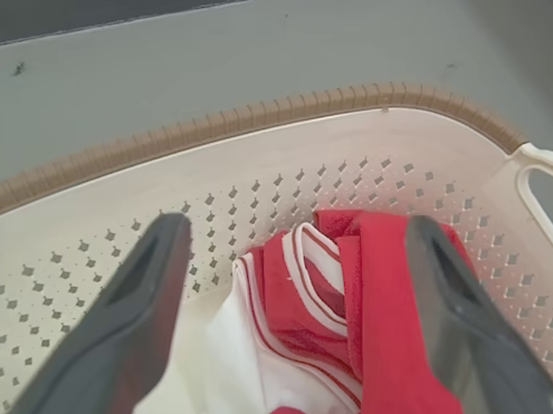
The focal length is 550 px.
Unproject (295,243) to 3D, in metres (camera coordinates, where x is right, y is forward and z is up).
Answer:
(0.010, 0.291, -0.021)

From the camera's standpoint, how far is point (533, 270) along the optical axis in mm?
269

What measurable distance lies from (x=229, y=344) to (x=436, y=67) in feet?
1.060

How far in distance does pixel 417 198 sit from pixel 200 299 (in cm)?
14.6

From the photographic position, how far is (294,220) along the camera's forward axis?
1.047 feet

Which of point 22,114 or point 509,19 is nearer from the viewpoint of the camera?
point 22,114

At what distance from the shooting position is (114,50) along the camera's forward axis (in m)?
0.443

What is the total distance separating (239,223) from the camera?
300 mm

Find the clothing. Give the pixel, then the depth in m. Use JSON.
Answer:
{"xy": [379, 412], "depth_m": 0.240}

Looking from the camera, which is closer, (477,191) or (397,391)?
(397,391)

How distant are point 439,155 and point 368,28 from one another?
25.1 cm

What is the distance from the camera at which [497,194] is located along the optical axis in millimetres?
276

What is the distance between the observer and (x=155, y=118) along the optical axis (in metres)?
0.415

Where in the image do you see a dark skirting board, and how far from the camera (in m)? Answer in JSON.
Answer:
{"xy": [79, 5], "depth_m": 0.432}

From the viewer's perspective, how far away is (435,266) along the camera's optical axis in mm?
98

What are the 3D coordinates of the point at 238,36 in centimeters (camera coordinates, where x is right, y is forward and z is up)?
(-3.3, 46.9, 14.8)

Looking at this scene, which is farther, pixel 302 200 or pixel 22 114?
pixel 22 114

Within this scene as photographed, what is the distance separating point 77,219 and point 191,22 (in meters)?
0.286

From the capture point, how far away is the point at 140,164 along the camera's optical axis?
0.766 feet
